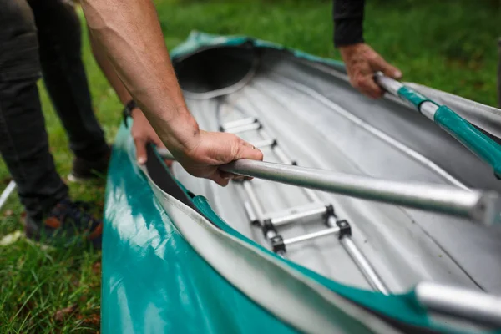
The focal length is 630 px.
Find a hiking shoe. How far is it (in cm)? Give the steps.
Position in the image: (66, 225)
Edges: (24, 225), (102, 225)
Apparent size = 102 − 24 = 78 px
Actual size ≈ 23.1 cm
Distance = focal length × actual size / apparent size = 630 × 23.1 / 78 = 186.6 cm
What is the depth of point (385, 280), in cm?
155.3
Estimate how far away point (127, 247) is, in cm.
142.3
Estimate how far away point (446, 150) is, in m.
1.746
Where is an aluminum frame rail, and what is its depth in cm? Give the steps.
Position in the image: (296, 211)
Edges: (220, 128), (388, 293)
Apparent size = √((388 − 220)² + (293 − 128)²) = 235 px
Actual size ≈ 64.7 cm
Distance = focal length × actual size / apparent size = 630 × 64.7 / 235 = 173.5 cm
